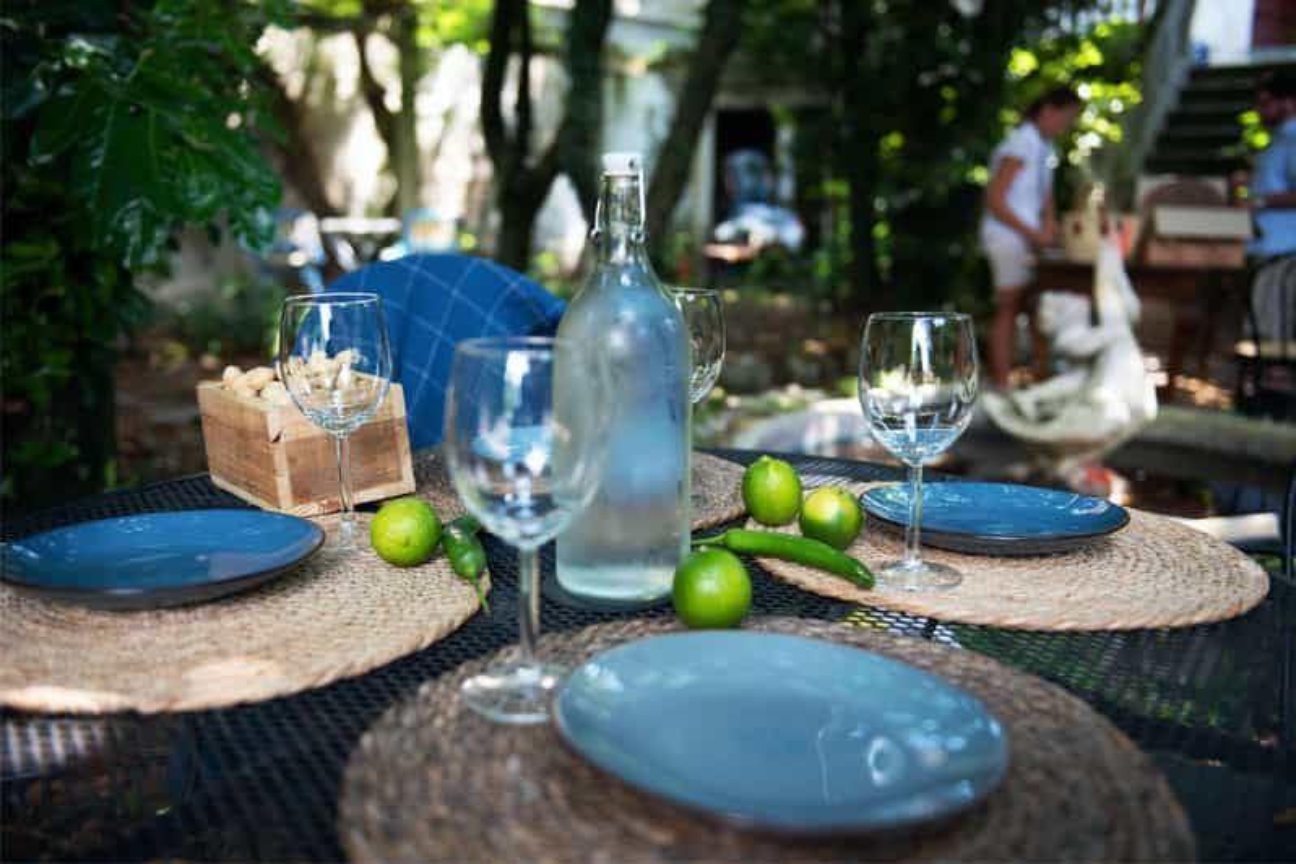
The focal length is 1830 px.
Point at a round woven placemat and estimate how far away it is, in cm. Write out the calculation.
Location: (1066, 580)
Edge pixels: (764, 565), (1265, 580)
Span in pixels = √((1265 - 764)² + (580 - 565)²) = 501 px
Actual span ≈ 34.9 cm
Distance from the camera = focal length · actual span / span in pixels = 1830 · 34.9 / 501 = 127.5 cm
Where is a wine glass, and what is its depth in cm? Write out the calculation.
Location: (522, 484)
Edge pixels: (518, 721), (525, 338)
Span in pixels = √((525 - 518)² + (721 - 338)²) = 383 px
Actual span ≈ 21.4 cm
Distance from the camera = focal length · actual span / span in pixels = 1830 · 21.4 / 383 = 102.3 cm
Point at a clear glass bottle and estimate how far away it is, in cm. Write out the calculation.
Location: (637, 410)
Edge pixels: (624, 153), (630, 601)
Span in pixels = √((630 - 624)² + (601 - 153)²) = 448 px
Actual span ≈ 30.1 cm
Distance from the camera = focal length · actual span / span in pixels = 1830 · 30.1 / 448 = 123.0 cm
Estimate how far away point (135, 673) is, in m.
1.099
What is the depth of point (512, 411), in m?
1.015
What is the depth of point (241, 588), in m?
1.203
